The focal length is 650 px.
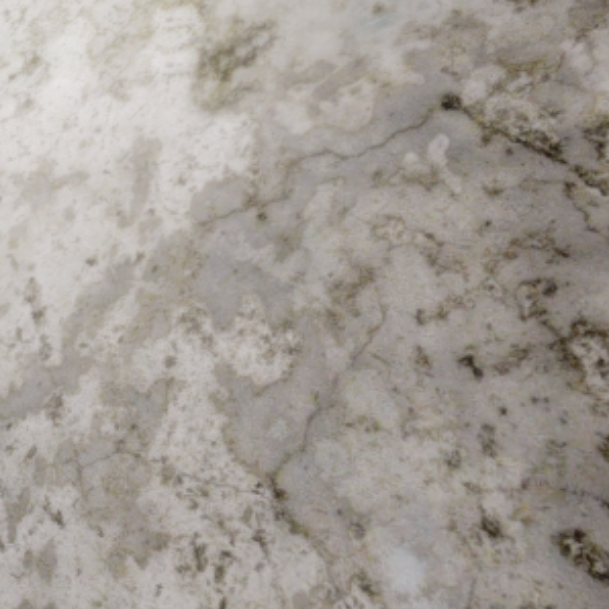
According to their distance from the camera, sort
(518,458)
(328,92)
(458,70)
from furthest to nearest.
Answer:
(328,92), (458,70), (518,458)

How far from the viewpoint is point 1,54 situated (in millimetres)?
3013

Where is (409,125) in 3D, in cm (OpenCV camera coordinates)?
(33, -58, 208)

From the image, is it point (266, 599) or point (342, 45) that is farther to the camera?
point (342, 45)

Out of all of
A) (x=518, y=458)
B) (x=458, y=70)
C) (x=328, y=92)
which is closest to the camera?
(x=518, y=458)

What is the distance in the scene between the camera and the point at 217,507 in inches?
70.1

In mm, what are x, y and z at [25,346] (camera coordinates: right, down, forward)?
(-972, 138, 2207)

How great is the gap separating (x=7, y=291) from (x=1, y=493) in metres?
0.73

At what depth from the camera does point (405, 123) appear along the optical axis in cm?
209

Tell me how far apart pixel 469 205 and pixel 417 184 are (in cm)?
17

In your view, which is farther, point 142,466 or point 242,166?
point 242,166

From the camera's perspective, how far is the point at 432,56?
217cm

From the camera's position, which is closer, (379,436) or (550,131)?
(379,436)

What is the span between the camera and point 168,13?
272 cm

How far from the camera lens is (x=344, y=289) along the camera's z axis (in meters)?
1.92

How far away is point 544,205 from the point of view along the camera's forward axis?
1.84 meters

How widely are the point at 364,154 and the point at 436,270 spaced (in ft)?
1.58

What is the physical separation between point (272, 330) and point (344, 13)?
1268 mm

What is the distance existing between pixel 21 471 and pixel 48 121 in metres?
1.48

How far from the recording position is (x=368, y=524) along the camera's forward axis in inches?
65.1

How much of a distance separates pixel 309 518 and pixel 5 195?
181 centimetres

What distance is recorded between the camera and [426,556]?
1.59 metres

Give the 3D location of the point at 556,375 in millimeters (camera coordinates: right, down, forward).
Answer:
(595, 158, 1659)
